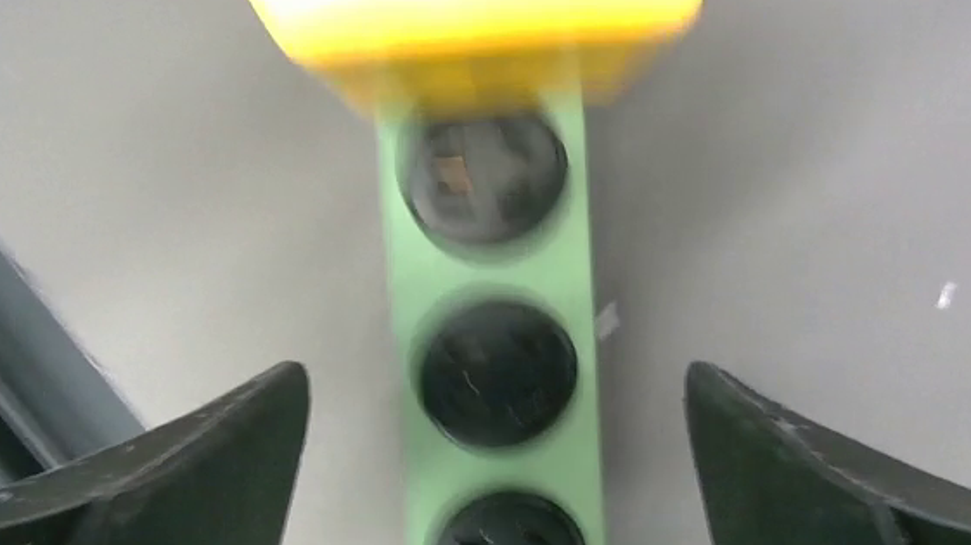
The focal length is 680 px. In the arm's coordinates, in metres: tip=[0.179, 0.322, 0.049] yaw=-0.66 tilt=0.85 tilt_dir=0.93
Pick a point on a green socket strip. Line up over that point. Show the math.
Green socket strip: pixel (542, 270)
Going straight down, the gripper lands at: (497, 372)
Error right in the image: about 0.010 m
Error up in the image: about 0.023 m
Image right, in the arm's axes = (cos(yaw), sin(yaw)) = (cos(-0.66), sin(-0.66)) = (0.790, -0.613)
Image up, in the arm's axes = (-sin(yaw), cos(yaw)) = (0.613, 0.790)
Move = error right * image right + error up * image up = 0.010 * (0.790, -0.613) + 0.023 * (0.613, 0.790) = (0.022, 0.012) m
New position = tip + move = (0.179, 0.322) + (0.022, 0.012) = (0.201, 0.334) m
Distance to move = sqrt(0.022^2 + 0.012^2) = 0.025 m
Lined up to begin with (within 0.02 m)? 0.025 >= 0.02, so no
